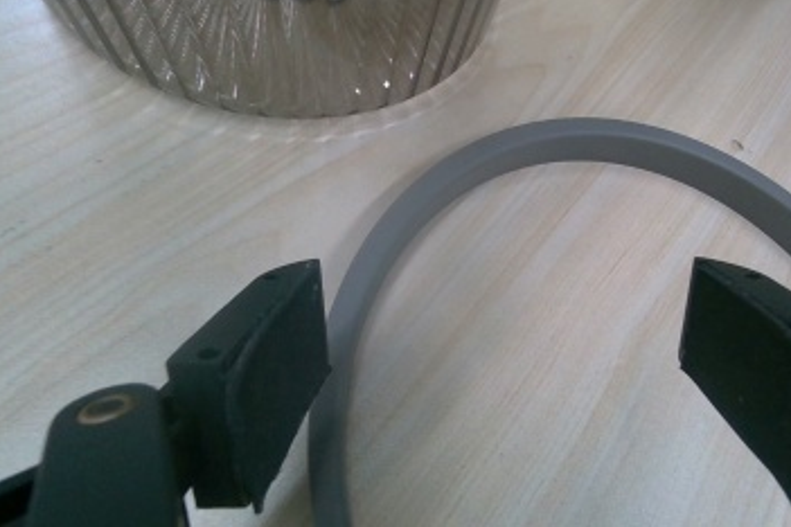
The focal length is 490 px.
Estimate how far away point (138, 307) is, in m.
0.13
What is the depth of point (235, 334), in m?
0.07
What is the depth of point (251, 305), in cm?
7.9
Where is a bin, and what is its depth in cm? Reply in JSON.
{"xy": [285, 43], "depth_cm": 13.5}
